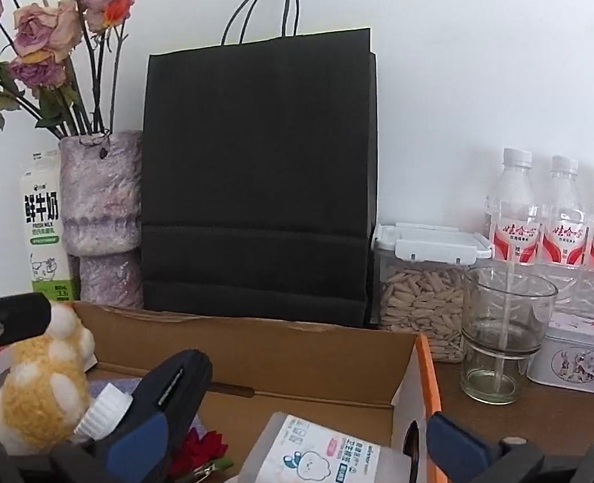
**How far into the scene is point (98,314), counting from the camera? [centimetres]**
36.8 centimetres

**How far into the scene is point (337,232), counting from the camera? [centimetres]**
40.1 centimetres

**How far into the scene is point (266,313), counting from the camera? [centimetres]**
43.7 centimetres

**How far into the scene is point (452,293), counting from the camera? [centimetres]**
38.9 centimetres

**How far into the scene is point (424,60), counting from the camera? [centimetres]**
45.8 centimetres

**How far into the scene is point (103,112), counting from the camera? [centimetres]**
46.3 centimetres

